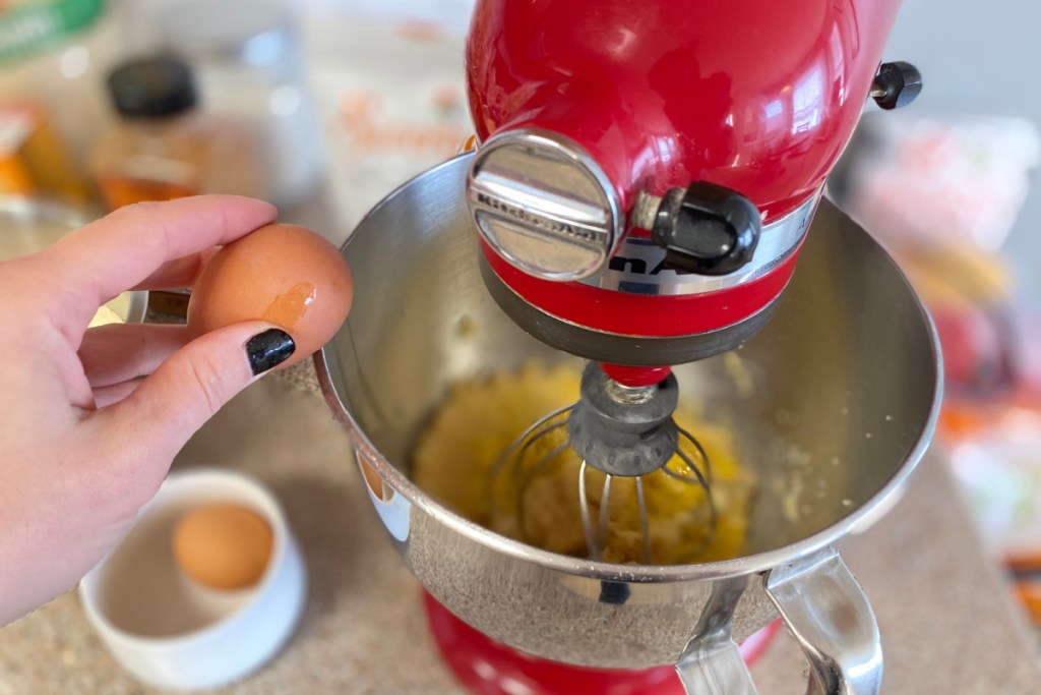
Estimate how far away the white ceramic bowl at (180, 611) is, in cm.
53.3
